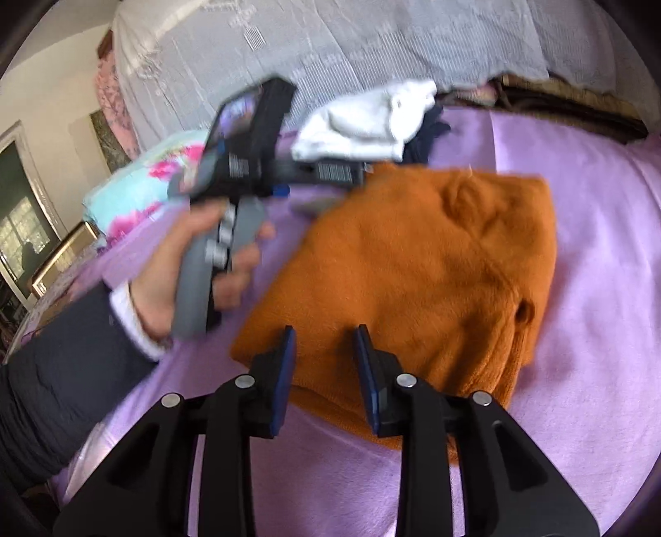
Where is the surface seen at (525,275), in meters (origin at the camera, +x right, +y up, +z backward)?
(0.091, -0.003, -0.091)

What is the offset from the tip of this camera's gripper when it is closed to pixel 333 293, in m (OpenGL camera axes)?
(0.002, 0.024, -0.001)

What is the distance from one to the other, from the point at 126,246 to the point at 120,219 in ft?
0.223

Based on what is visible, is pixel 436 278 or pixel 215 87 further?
pixel 215 87

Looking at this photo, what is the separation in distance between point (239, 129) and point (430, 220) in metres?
0.143

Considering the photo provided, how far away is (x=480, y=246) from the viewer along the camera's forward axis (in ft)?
0.378

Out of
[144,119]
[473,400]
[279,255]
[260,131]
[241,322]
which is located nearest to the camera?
[473,400]

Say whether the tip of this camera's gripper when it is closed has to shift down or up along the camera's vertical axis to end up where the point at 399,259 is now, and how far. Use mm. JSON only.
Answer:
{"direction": "up", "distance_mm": 42}

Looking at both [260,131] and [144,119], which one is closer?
[260,131]

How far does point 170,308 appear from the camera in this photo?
0.160 metres

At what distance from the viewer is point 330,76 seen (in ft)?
1.672

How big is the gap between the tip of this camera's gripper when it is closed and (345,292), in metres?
0.026

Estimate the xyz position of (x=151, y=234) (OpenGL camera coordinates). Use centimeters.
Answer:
(-35.0, 7.0, -41.5)

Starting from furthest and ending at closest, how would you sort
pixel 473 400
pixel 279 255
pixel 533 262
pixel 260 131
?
1. pixel 279 255
2. pixel 260 131
3. pixel 533 262
4. pixel 473 400

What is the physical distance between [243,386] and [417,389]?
0.054 meters

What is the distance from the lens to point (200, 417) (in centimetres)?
6.2

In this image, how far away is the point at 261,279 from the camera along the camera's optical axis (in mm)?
220

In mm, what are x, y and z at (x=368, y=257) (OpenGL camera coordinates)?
(23, 7, -141)

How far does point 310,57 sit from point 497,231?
65.0 cm

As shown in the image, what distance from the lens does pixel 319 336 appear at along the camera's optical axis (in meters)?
0.119

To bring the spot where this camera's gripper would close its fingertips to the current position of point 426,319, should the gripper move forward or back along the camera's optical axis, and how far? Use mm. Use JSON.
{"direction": "back", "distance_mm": 25}

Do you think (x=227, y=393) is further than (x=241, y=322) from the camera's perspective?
No

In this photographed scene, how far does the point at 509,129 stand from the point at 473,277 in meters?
0.341

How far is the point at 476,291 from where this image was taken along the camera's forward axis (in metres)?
0.101

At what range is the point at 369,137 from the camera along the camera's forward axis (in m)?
0.287

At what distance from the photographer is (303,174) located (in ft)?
0.589

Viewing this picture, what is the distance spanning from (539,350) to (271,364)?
0.141 meters
